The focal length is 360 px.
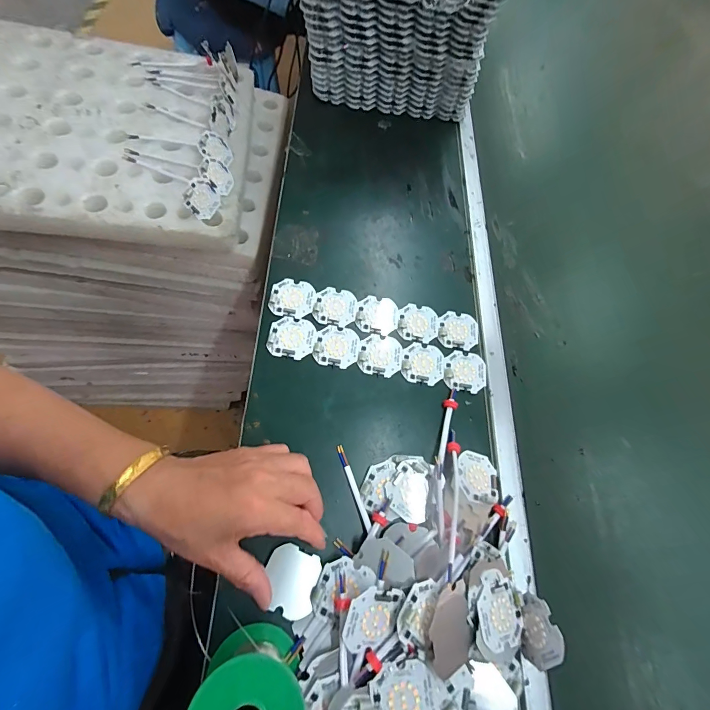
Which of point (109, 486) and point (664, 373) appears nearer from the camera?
point (109, 486)

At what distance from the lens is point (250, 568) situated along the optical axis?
27.1cm

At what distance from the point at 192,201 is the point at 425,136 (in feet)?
1.152

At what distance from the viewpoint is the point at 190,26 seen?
1.021 m

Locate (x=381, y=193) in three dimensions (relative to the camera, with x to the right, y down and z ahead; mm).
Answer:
(36, -218, 490)

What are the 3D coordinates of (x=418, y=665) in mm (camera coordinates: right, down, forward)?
(46, 228, 266)

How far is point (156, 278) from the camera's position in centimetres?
56.2

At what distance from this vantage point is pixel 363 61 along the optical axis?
0.491 m

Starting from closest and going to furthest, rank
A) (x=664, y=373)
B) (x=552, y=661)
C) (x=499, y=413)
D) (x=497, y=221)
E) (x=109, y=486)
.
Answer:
(x=109, y=486) < (x=552, y=661) < (x=499, y=413) < (x=497, y=221) < (x=664, y=373)

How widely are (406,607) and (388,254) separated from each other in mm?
360

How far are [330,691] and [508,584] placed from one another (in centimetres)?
16.3

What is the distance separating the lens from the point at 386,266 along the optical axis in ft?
1.457

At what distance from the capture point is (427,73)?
0.507 m

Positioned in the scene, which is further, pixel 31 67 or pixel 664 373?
pixel 664 373

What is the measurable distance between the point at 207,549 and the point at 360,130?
558mm

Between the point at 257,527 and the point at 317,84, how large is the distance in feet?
1.866

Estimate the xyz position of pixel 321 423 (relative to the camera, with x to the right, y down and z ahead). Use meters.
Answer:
(-0.032, 0.067, 0.355)

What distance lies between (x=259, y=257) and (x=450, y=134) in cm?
34.9

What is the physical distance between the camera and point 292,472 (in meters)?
0.297

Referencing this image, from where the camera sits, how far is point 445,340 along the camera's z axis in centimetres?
41.3

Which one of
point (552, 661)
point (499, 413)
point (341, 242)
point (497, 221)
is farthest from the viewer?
point (497, 221)

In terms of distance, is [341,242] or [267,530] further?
[341,242]

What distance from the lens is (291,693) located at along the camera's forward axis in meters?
0.219
